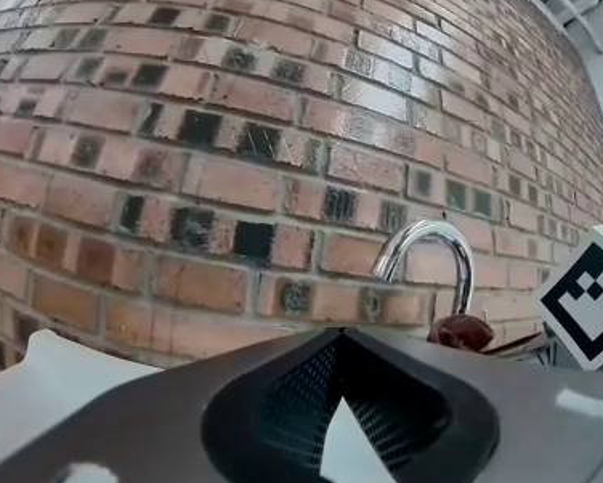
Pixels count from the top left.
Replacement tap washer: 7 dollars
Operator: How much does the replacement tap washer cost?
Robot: 7 dollars
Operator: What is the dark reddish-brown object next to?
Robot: The base of the curved metal spout
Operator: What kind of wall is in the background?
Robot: A brick wall
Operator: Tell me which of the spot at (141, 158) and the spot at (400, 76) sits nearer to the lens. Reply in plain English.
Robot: The spot at (141, 158), by the look of it.
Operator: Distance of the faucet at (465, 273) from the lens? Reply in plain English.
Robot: It's 24.7 cm away.
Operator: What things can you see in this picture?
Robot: A brick wall, a chrome faucet, a dark reddish object, a black-and-white square marker and part of a black gripper.
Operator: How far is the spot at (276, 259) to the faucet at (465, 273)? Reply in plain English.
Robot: approx 22.6 cm
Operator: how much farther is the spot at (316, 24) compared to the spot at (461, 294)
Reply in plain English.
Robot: Roughly 5.8 cm farther from the camera.
